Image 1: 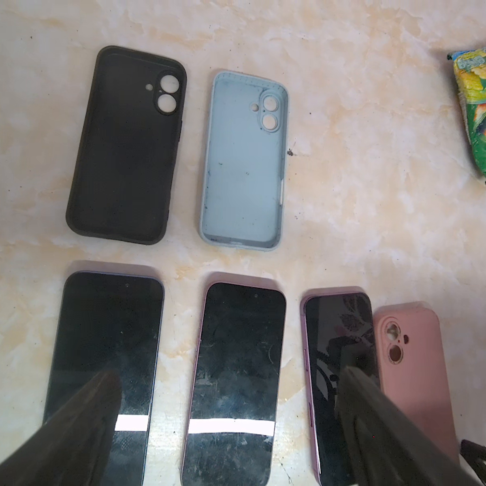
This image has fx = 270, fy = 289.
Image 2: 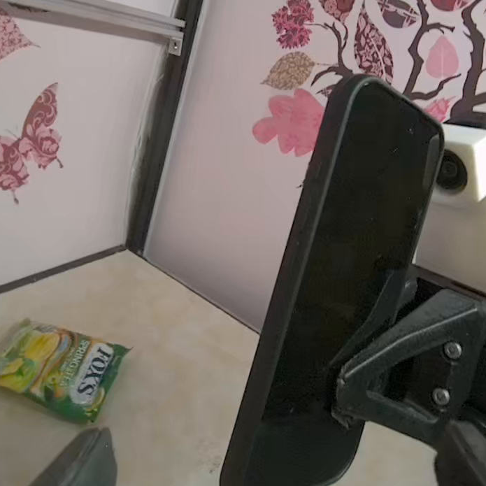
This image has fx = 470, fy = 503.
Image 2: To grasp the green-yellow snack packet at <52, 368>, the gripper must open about 0.096 m.
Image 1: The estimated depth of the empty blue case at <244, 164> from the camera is 0.251 m.
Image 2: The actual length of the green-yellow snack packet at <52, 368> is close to 0.145 m.
